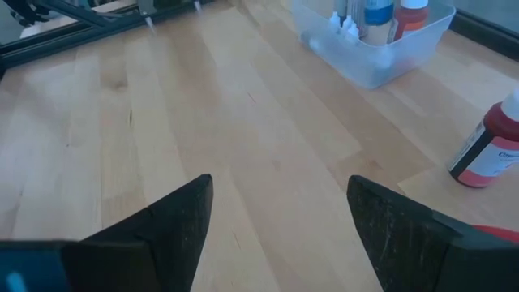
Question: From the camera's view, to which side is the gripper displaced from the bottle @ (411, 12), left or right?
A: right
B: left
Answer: B

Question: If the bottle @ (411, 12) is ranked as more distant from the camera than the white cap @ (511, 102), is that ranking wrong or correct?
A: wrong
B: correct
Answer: B

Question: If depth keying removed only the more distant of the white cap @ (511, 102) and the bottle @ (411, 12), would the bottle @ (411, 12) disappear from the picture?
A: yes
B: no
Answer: A

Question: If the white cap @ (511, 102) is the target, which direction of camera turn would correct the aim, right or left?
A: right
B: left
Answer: A

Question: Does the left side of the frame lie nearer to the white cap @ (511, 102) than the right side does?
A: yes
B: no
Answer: B

